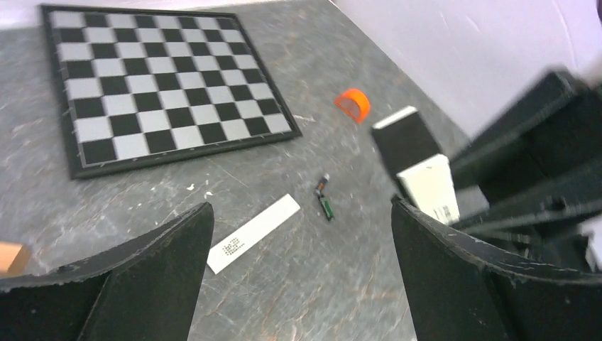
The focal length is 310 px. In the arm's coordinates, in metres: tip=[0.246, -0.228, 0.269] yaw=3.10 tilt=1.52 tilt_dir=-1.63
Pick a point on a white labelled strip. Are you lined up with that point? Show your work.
White labelled strip: at (245, 237)
Going straight down, the gripper lands at: (237, 316)
Offset right in the image: about -0.002 m
Offset up in the image: about 0.092 m
Image right, in the arm's axes = (cos(yaw), sin(yaw)) = (cos(3.10), sin(3.10)) = (-0.999, 0.042)
Image up, in the arm's axes = (-sin(yaw), cos(yaw)) = (-0.042, -0.999)
Move = offset right * image right + offset up * image up = -0.002 * (-0.999, 0.042) + 0.092 * (-0.042, -0.999) = (-0.002, -0.092) m
Goal = tip + move = (0.246, -0.228) + (-0.002, -0.092) = (0.244, -0.320) m
Distance to move = sqrt((-0.002)^2 + (-0.092)^2) = 0.092 m
Lined up (within 0.02 m)? 0.092 >= 0.02, so no
